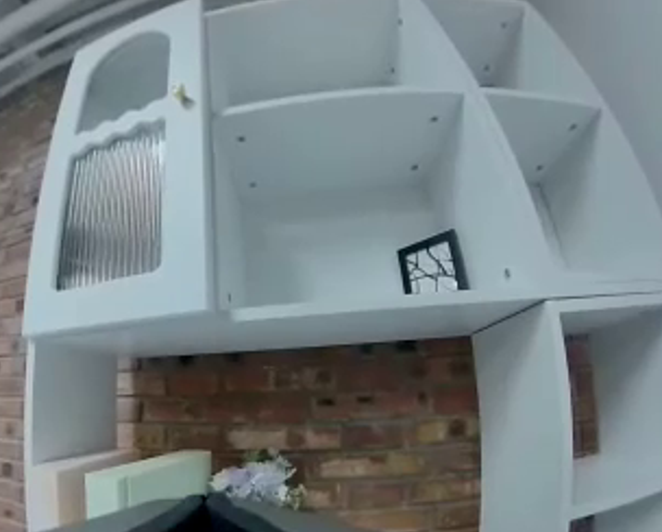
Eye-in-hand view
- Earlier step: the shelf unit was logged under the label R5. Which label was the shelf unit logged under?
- The shelf unit was logged under the label R5.
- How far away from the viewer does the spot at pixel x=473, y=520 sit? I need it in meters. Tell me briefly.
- Roughly 0.553 m from the viewpoint.
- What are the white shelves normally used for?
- Storing and displaying things
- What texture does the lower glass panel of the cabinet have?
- The lower glass panel has a ribbed texture with vertical lines.
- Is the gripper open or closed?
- The gripper looks closed, with its dark fingers meeting at the bottom of the view.
